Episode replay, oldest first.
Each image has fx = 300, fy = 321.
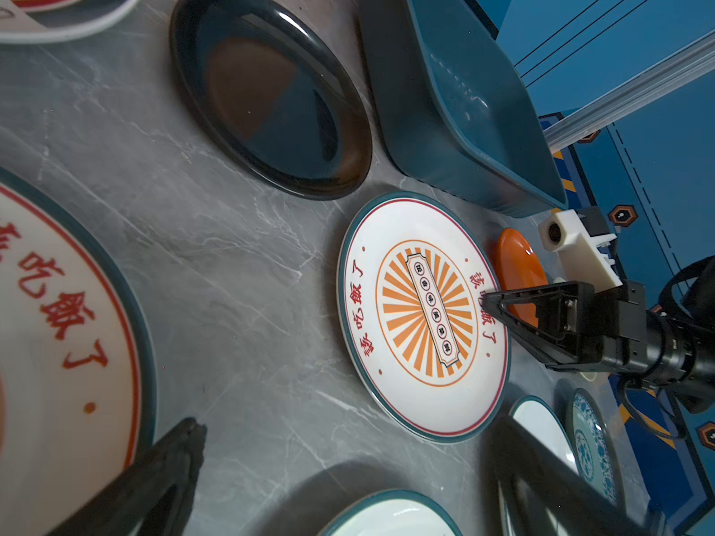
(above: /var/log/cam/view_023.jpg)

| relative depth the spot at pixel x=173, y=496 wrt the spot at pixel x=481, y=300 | -213 mm |
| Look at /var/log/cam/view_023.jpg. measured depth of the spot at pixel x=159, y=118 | 158 mm |
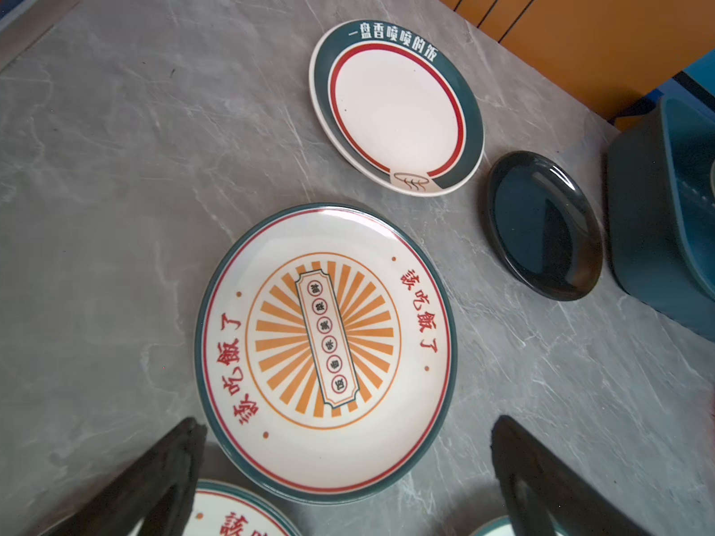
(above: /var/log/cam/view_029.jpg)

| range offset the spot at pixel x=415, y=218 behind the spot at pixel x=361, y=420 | 68 mm |
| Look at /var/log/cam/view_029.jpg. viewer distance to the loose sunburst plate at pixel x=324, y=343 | 210 mm |
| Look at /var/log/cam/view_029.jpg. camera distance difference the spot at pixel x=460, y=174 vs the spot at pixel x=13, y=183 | 114 mm |
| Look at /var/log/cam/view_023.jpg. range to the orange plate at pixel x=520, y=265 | 426 mm |
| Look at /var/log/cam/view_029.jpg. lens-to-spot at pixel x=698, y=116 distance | 376 mm |
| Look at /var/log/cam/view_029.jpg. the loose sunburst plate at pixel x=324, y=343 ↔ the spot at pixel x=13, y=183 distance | 211 mm |
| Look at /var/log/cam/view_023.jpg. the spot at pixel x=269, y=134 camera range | 202 mm |
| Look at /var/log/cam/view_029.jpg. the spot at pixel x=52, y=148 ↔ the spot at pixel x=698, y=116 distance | 647 mm |
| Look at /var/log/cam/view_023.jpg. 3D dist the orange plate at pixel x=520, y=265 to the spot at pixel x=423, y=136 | 258 mm |
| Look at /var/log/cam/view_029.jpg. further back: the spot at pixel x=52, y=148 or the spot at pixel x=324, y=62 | The spot at pixel x=324, y=62 |
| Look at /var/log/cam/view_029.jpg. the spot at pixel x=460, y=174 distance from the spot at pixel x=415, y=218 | 62 mm |
